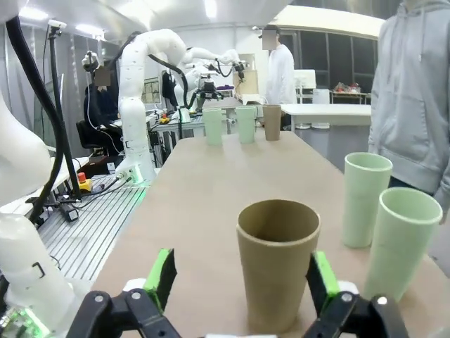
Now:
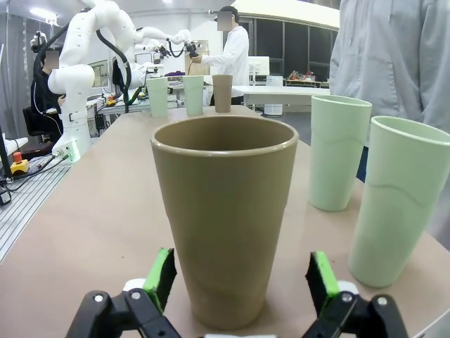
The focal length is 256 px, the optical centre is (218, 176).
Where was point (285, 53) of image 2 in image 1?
[330, 64]
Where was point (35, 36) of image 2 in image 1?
[86, 56]
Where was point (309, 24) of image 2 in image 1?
[351, 35]
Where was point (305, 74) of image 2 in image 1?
[350, 85]
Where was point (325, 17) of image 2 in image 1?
[367, 27]
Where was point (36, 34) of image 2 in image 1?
[87, 53]
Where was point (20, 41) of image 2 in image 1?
[69, 56]
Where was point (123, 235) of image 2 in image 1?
[201, 263]
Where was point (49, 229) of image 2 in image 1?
[136, 255]
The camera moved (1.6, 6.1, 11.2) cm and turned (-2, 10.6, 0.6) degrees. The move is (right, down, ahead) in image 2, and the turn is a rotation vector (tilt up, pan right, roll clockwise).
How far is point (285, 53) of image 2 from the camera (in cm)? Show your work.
In image 1: (330, 64)
Lens distortion: too large to triangulate
Depth ≈ 477.8 cm
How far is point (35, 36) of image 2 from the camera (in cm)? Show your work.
In image 1: (86, 56)
Lens distortion: too large to triangulate
Depth ≈ 170.8 cm
